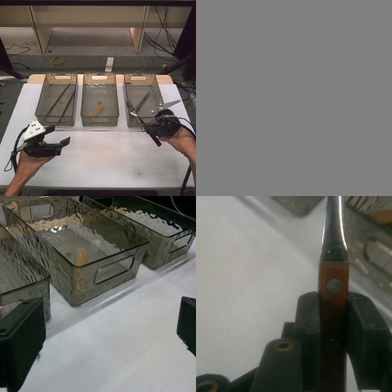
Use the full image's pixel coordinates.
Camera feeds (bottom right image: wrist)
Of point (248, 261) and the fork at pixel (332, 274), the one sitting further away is point (248, 261).
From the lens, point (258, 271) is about 21.8cm away.
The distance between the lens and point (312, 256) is 21.5cm.
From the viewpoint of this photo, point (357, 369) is 7.4cm away.
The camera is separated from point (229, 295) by 21.5cm.
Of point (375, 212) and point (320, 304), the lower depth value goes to point (320, 304).
